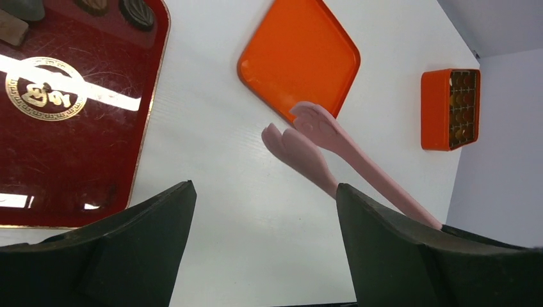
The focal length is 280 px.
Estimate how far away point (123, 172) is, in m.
0.28
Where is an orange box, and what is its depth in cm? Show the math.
Location: (449, 86)
Edges: (451, 68), (451, 149)
Size in the image = 149 - 68 = 81 px
Real size: about 18.2 cm
Distance = focal length * real size / size in the image = 280 * 18.2 / 81 = 62.9 cm
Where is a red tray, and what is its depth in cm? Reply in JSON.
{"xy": [72, 129], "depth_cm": 25.6}
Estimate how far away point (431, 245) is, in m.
0.07
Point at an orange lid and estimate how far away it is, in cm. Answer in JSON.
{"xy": [298, 64], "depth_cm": 40.9}
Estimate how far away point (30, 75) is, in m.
0.23
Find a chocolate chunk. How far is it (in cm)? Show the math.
Location: (132, 14)
Edges: (123, 15), (153, 15)
Size in the image = 153 - 123 = 30 px
Real size: about 2.8 cm
Distance = focal length * real size / size in the image = 280 * 2.8 / 30 = 26.1 cm
